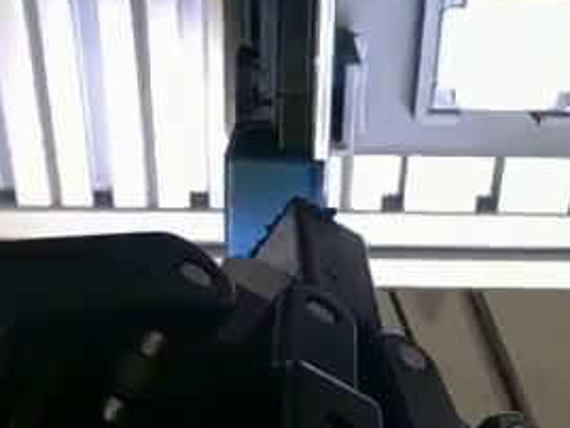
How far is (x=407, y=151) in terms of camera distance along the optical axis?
0.34 metres

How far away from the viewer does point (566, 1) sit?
0.30m

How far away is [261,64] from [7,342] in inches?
3.82

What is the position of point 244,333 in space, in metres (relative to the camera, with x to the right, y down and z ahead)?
(-0.005, 0.016, 0.113)

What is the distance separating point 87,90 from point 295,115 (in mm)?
185

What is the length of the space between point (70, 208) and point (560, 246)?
215mm

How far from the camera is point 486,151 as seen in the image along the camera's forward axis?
0.34m

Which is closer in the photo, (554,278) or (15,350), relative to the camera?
(15,350)

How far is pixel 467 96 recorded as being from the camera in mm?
320

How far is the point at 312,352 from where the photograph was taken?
0.11 meters

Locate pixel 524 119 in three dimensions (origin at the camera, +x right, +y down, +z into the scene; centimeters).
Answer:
(9.3, -3.6, 33.1)

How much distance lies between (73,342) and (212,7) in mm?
242

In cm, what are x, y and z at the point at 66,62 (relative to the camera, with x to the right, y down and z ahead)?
(-8.5, -5.8, 33.1)

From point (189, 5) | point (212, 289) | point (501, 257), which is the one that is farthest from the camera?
point (501, 257)

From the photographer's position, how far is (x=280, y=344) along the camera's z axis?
0.11m

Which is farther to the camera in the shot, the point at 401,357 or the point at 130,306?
the point at 401,357

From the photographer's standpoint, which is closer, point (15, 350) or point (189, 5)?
point (15, 350)

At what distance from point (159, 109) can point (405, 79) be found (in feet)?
0.32

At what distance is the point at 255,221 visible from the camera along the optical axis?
18.4 centimetres

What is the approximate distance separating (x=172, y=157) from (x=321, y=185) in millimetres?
180

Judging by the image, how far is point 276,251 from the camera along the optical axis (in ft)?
0.50

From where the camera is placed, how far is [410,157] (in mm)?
350

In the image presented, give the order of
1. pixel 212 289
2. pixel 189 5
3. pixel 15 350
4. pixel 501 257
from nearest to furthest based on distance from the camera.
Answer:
pixel 15 350, pixel 212 289, pixel 189 5, pixel 501 257
